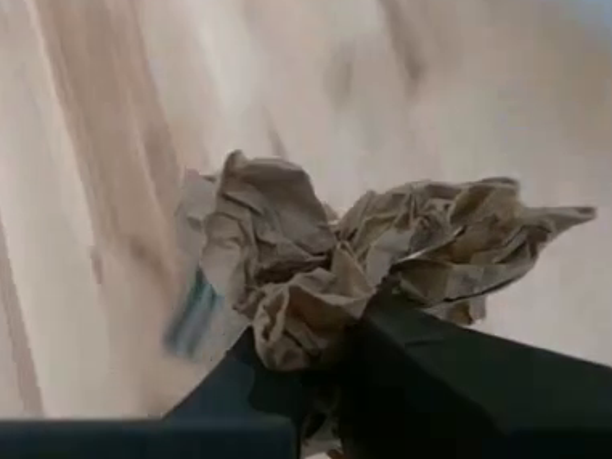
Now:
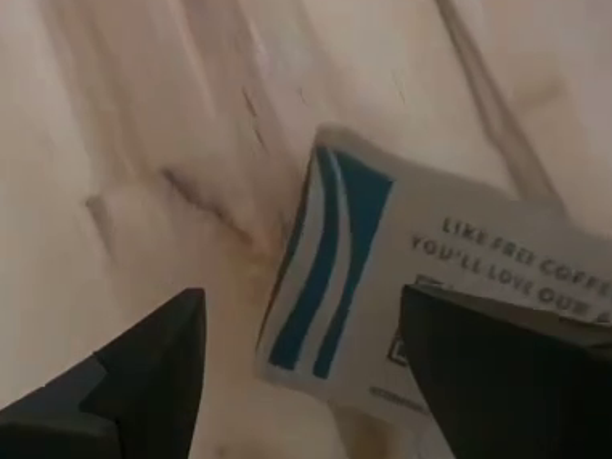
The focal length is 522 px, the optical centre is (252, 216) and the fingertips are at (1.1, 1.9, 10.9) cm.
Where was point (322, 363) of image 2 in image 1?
[191, 345]
